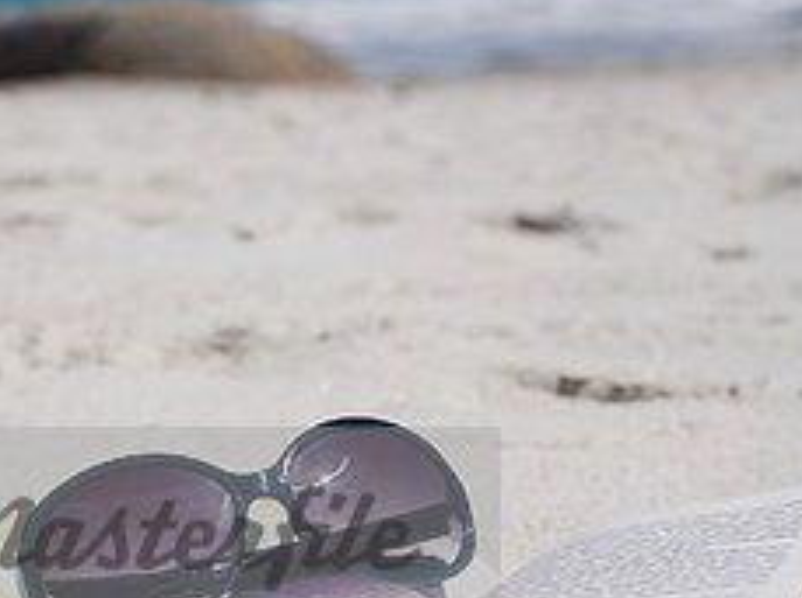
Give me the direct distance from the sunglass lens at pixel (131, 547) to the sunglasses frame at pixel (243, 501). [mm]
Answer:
40
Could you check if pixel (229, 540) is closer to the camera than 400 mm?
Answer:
No.
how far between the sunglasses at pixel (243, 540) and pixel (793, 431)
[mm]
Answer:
504
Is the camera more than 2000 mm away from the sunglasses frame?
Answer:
No.
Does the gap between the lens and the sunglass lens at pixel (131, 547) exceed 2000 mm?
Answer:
No.
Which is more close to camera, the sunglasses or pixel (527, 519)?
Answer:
sunglasses
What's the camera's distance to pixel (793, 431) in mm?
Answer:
1475
